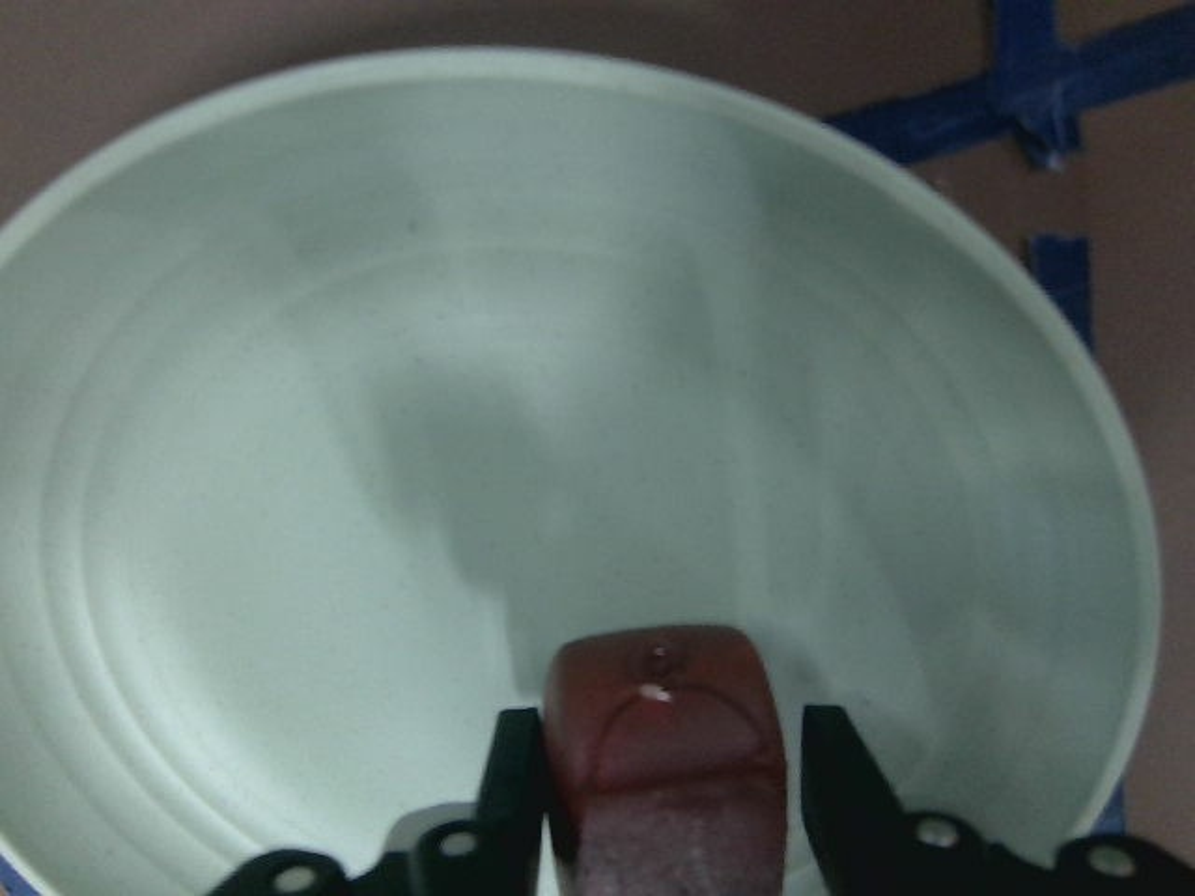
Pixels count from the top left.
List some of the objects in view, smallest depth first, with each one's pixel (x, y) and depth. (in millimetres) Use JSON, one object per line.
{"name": "blue tape", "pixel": [1037, 86], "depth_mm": 122}
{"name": "blue tape", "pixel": [1059, 266], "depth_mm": 133}
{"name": "white bowl", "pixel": [338, 400], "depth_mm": 139}
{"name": "blue tape", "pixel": [1113, 820], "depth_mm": 185}

